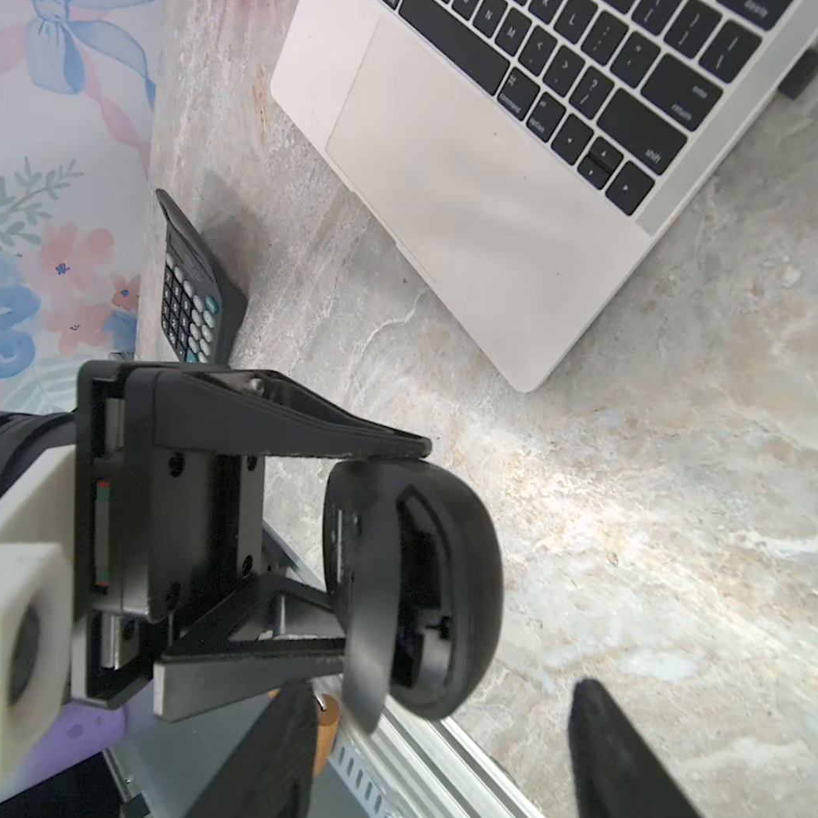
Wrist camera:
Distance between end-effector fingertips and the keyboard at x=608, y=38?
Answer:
roughly 26.0 cm
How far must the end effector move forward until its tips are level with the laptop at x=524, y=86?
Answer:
24.2 cm forward.
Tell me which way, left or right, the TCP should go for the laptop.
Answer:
Hmm, right.
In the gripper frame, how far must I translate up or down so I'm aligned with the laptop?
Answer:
Go 10.5 cm up.
